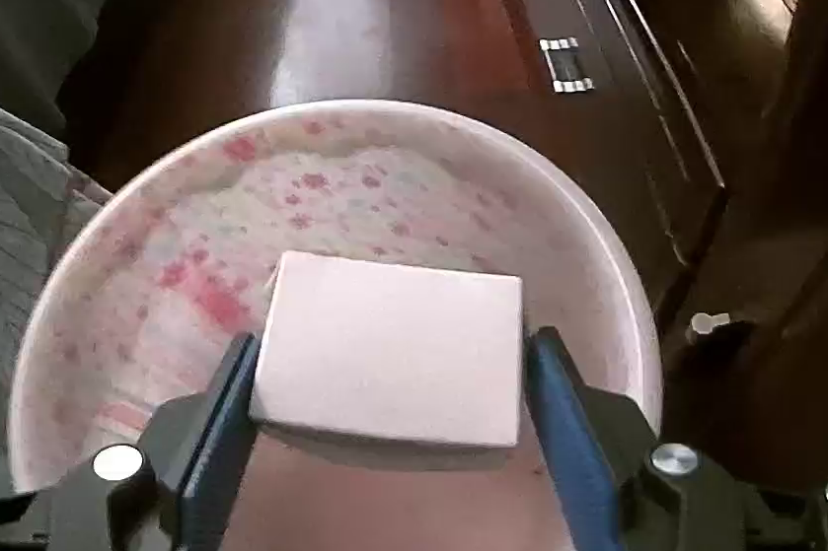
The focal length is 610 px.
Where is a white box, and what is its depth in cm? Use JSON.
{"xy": [377, 355], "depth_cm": 10.5}
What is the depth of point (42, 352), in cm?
19.3
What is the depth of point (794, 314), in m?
0.195
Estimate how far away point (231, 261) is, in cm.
27.9
